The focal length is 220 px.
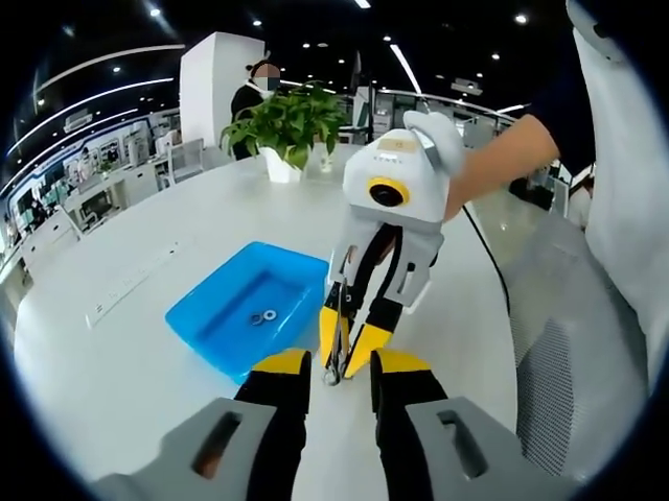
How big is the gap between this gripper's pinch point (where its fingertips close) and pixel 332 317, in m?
0.048

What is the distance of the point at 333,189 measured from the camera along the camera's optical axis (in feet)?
2.135

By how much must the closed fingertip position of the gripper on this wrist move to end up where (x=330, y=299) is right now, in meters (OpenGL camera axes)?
(-0.010, 0.022, -0.054)

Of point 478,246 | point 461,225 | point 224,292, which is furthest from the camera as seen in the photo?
point 461,225

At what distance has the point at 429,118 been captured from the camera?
0.118 m

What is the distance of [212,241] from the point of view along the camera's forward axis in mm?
386

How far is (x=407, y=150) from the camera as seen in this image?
0.381 ft

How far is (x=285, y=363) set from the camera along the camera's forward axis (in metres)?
0.089

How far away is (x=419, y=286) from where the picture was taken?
153mm

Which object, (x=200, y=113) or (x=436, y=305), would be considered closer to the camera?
(x=436, y=305)

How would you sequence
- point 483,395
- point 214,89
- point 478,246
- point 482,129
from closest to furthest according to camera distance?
point 483,395, point 478,246, point 214,89, point 482,129

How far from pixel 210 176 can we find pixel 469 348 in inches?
42.26

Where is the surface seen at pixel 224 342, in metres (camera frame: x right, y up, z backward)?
(-0.129, -0.102, -0.209)

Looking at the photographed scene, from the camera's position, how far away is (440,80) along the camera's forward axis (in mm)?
3772

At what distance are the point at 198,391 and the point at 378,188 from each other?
0.246m

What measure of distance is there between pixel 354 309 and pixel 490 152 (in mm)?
222

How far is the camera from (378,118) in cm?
544.2

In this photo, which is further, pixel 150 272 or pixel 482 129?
pixel 482 129

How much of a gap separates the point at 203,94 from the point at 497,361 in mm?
3539

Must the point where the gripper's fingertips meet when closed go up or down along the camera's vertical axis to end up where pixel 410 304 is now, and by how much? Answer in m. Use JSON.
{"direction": "up", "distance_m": 0.021}

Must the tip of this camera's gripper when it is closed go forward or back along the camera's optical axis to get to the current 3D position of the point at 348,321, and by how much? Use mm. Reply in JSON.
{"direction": "forward", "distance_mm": 48}

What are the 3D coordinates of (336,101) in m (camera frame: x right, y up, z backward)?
(-0.009, 0.470, -0.575)

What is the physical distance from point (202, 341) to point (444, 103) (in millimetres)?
6613

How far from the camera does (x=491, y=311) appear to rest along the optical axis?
0.257m

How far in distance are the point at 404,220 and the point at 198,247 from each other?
0.384 m

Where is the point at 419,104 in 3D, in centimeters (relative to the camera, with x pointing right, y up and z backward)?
(221.8, 405.0, -479.6)

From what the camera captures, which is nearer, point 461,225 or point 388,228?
point 388,228
